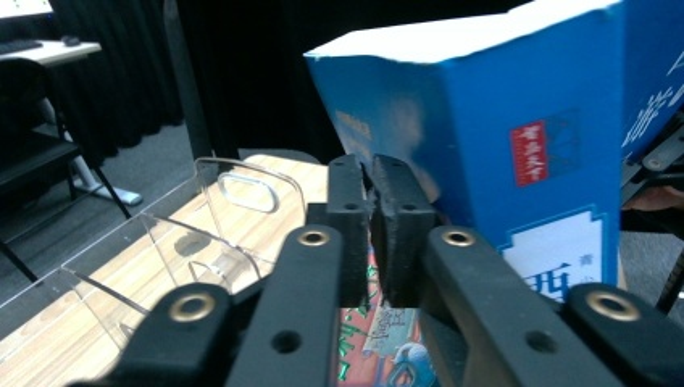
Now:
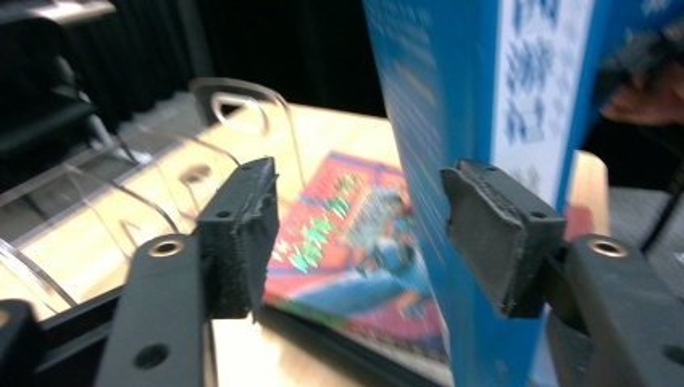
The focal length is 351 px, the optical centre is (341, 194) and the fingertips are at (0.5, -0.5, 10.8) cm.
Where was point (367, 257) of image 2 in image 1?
[396, 368]
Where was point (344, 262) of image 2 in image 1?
[372, 375]
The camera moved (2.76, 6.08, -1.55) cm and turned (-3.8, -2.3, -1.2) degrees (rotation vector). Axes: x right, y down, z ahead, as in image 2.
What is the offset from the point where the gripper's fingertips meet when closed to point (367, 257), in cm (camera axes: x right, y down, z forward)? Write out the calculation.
In image 1: (396, 368)
Lens distortion: small
Without the rotation = (396, 368) rotated by (3.8, 2.3, 1.2) degrees = (405, 342)
Disparity in y = 342 - 257 = 85 px
Pixels from centre = 342 - 194 = 148 px
Depth = (focal length * move down - pixels from centre * move ahead) / disparity = (351 * 6.08 - 148 * (-1.55)) / 85 = (2134.08 - (-229.4)) / 85 = 2363.48 / 85 = 27.8 cm
Right of the camera = (x - centre x) * depth / focal length = (367 - 341) * 27.8 / 351 = 2.1 cm
Down from the camera = (y - centre y) * depth / focal length = (257 - 194) * 27.8 / 351 = 5.0 cm
From the fingertips = (right, down, depth) - fingertips = (2.1, 5.0, 27.8) - (0.5, -0.5, 10.8) = (1.6, 5.5, 17.0) cm
Would closing now pinch that exact spot? no
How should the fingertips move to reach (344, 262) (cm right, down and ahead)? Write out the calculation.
In image 1: (372, 375)
Lens distortion: small
Without the rotation = (372, 375) rotated by (3.8, 2.3, 1.2) degrees = (382, 348)
Disparity in y = 348 - 262 = 86 px
Pixels from centre = 348 - 194 = 154 px
Depth = (focal length * move down - pixels from centre * move ahead) / disparity = (351 * 6.08 - 154 * (-1.55)) / 86 = (2134.08 - (-238.7)) / 86 = 2372.78 / 86 = 27.6 cm
Right of the camera = (x - centre x) * depth / focal length = (344 - 341) * 27.6 / 351 = 0.2 cm
Down from the camera = (y - centre y) * depth / focal length = (262 - 194) * 27.6 / 351 = 5.3 cm
From the fingertips = (right, down, depth) - fingertips = (0.2, 5.3, 27.6) - (0.5, -0.5, 10.8) = (-0.3, 5.8, 16.8) cm
Would closing now pinch that exact spot? no
